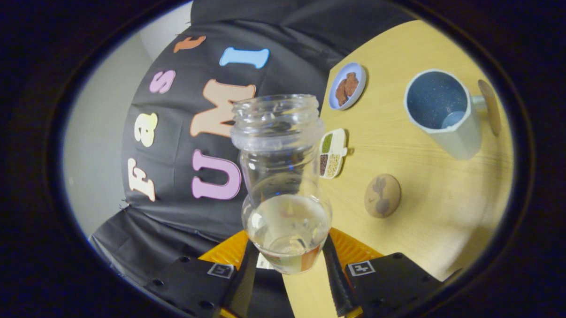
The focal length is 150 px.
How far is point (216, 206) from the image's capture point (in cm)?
75.2

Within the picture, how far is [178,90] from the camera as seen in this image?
64.6cm

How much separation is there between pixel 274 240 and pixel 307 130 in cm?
7.6

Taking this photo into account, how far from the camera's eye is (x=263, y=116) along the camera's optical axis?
64 millimetres

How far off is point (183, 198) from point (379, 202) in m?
0.924

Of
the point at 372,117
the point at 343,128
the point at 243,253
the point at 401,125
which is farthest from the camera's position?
the point at 343,128

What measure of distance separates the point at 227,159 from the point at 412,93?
2.443ft

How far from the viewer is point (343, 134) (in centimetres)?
37.9

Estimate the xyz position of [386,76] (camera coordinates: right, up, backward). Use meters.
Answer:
(0.243, 0.237, -0.255)

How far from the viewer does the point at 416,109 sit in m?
0.109

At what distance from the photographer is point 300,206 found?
8.3 centimetres

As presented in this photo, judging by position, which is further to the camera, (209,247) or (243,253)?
(209,247)

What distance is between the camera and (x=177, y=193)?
2.377ft

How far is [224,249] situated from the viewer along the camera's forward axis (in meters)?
0.090

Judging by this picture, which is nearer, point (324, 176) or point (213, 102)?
point (324, 176)

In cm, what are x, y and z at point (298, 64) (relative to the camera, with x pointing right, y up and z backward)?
(7.1, 57.7, -66.7)

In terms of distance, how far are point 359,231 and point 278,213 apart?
24.3cm

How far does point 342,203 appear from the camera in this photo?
0.313 meters

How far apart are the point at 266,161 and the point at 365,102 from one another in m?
0.378

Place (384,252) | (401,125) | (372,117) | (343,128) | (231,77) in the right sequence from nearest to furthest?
(384,252) → (401,125) → (372,117) → (343,128) → (231,77)

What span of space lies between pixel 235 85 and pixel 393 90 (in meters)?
0.691

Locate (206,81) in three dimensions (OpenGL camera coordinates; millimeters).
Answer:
(-418, 479, -653)

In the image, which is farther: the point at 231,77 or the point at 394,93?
the point at 231,77
